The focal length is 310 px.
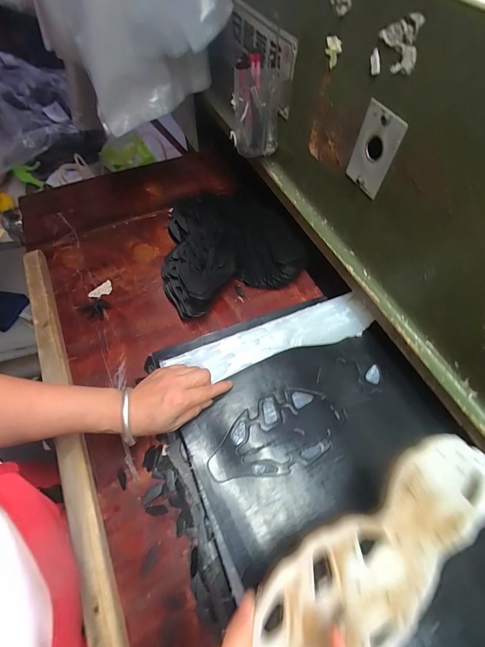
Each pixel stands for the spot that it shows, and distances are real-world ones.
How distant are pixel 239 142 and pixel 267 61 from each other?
0.117 metres

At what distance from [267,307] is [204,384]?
221mm

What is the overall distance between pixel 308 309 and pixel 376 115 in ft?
0.865

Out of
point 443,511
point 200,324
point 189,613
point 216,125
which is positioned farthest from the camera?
point 216,125

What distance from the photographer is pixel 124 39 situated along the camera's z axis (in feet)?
1.320

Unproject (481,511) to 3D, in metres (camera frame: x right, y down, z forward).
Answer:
(0.215, 0.168, 0.279)

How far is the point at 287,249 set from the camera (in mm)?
556

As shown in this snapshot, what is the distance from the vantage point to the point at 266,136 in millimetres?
526

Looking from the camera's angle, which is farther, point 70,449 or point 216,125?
point 216,125

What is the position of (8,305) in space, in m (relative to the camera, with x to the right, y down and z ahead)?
(-0.895, -0.067, 1.189)

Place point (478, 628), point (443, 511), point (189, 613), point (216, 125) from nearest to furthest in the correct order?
point (443, 511), point (478, 628), point (189, 613), point (216, 125)

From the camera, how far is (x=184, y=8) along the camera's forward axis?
432 mm

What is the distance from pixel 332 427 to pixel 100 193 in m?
0.682

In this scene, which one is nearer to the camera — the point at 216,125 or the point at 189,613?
the point at 189,613

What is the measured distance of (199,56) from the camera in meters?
0.525

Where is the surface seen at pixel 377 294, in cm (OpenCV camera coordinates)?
(19.1, -4.2, 44.1)

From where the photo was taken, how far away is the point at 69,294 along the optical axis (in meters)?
0.560

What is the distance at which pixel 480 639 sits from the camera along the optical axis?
0.976 feet

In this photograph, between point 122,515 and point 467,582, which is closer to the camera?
point 467,582

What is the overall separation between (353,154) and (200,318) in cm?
33.3

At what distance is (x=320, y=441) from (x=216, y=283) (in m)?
0.293

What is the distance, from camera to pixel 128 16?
1.162 feet

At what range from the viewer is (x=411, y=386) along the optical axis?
0.429 metres
